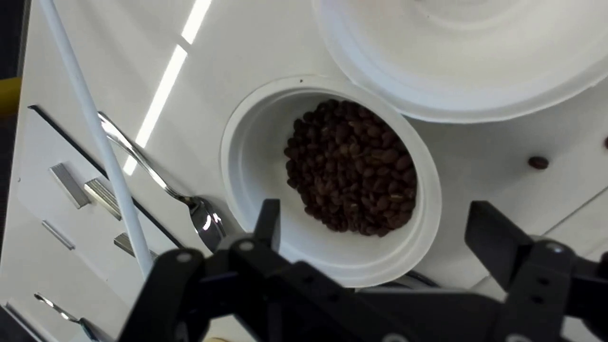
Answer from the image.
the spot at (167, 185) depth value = 0.381 m.
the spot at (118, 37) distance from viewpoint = 0.320 m.
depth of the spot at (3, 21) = 1.392 m.
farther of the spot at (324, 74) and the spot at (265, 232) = The spot at (324, 74).
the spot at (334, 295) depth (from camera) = 0.085 m.
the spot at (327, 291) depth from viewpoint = 0.087 m.
